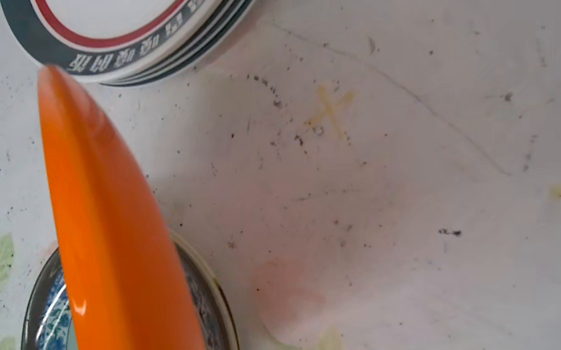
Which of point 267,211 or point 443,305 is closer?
point 443,305

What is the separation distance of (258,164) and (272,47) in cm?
5.6

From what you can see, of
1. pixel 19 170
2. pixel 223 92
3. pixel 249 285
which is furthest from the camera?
pixel 19 170

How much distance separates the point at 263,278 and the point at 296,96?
0.09 meters

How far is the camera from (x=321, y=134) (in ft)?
0.70

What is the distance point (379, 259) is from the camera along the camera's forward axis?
19.7 centimetres

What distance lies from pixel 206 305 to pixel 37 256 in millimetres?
156

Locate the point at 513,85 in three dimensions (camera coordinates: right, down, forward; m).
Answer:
(0.090, -0.031, 0.192)

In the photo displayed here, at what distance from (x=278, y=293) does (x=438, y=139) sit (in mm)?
97

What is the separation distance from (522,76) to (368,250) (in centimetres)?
8.7

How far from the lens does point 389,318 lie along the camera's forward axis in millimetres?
192

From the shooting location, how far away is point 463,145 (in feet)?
0.64

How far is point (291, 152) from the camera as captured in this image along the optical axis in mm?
218

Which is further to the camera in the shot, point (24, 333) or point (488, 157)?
point (24, 333)

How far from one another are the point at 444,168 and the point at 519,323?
6.5cm

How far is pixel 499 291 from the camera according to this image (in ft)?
0.59

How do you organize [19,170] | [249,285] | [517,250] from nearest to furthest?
[517,250], [249,285], [19,170]

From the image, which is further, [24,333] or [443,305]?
[24,333]

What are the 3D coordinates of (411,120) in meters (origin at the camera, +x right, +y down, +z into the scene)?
(0.055, -0.020, 0.202)

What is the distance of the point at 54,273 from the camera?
23.4 centimetres

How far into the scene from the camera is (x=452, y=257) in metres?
0.19

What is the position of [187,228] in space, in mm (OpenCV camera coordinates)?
(-53, 29, 232)

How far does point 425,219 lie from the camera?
7.65 inches
